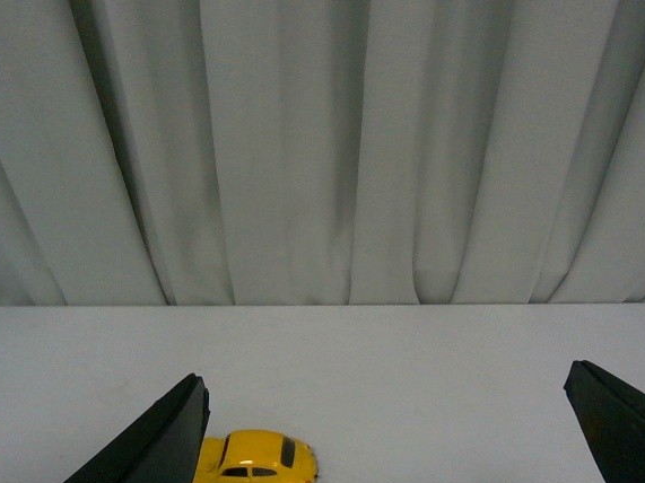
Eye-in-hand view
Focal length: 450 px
Locate the yellow beetle toy with one point.
Answer: (252,465)
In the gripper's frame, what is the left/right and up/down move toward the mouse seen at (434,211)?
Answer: The camera can't see the mouse from here.
